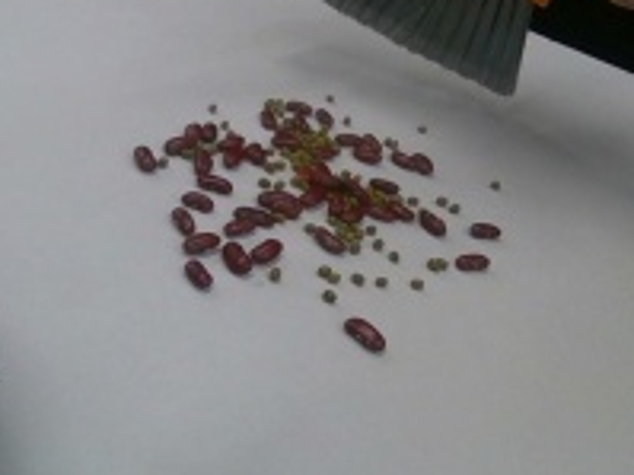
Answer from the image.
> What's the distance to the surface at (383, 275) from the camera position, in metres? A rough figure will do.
0.29 metres
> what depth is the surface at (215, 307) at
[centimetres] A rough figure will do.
25 centimetres
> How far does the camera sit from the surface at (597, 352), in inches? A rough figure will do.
11 inches
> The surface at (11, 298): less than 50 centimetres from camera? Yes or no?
yes
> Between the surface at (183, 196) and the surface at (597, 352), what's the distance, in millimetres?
179 millimetres
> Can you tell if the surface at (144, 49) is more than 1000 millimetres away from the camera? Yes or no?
no
